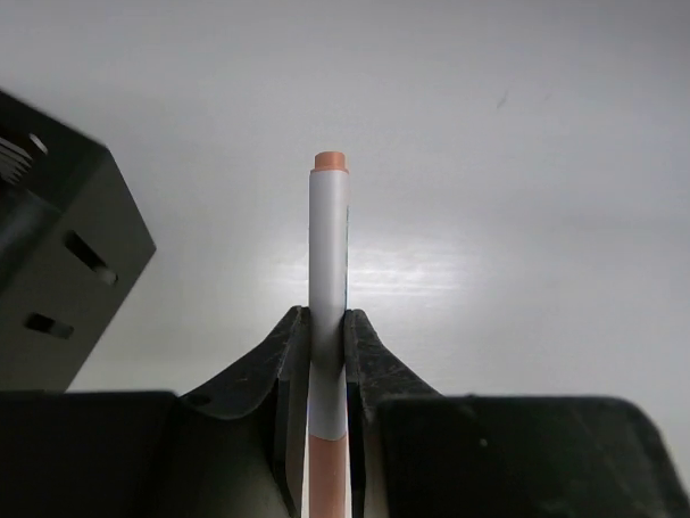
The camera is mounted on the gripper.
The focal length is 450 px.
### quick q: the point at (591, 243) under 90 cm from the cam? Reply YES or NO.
YES

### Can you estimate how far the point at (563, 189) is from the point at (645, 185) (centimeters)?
About 9.2 cm

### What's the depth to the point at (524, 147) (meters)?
About 0.371 m

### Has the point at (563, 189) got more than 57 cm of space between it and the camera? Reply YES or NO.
NO

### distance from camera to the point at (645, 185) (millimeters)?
About 396 mm

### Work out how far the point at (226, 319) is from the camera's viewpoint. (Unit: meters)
About 0.271 m

